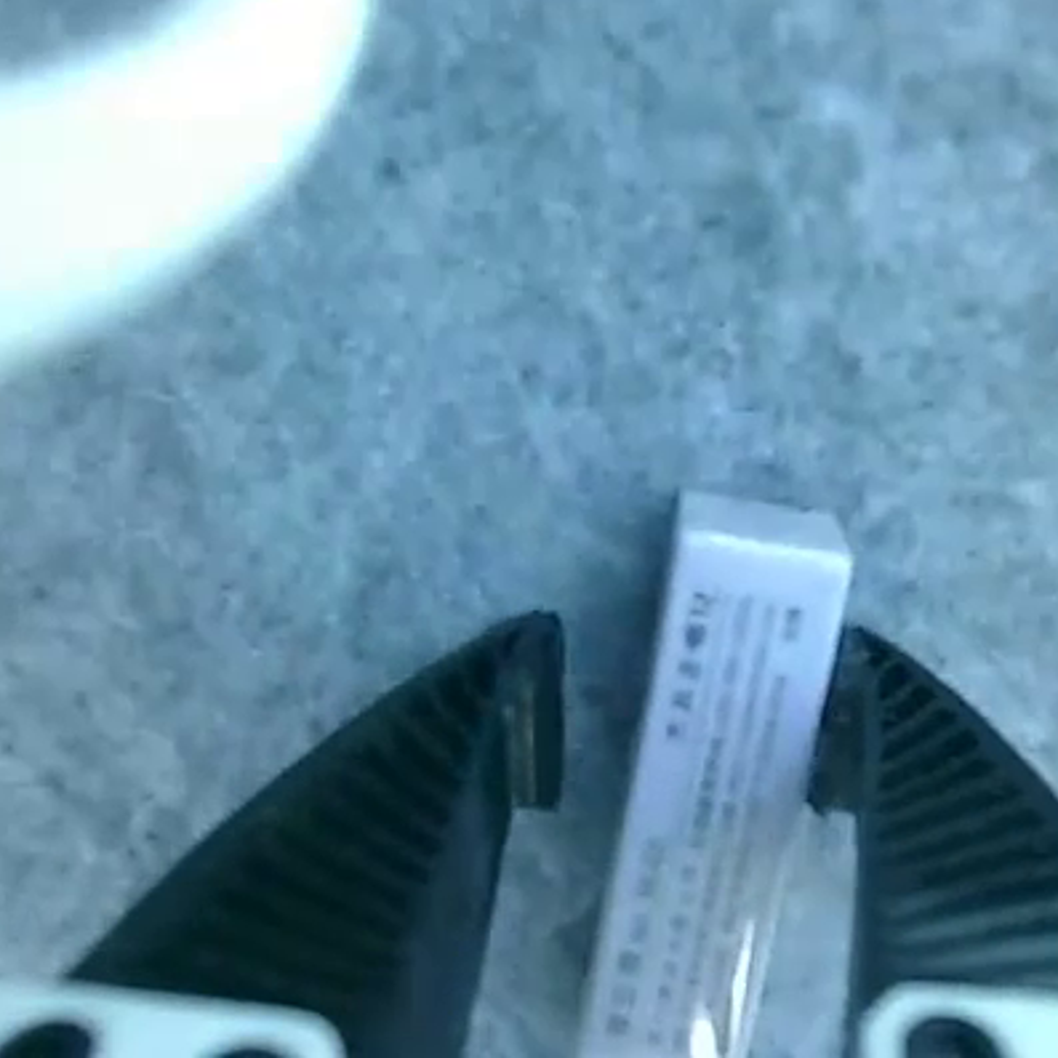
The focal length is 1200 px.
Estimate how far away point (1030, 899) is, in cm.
8.7
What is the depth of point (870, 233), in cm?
11.4
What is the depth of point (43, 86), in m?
0.114
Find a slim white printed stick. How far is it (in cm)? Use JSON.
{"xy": [739, 632], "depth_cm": 10.6}
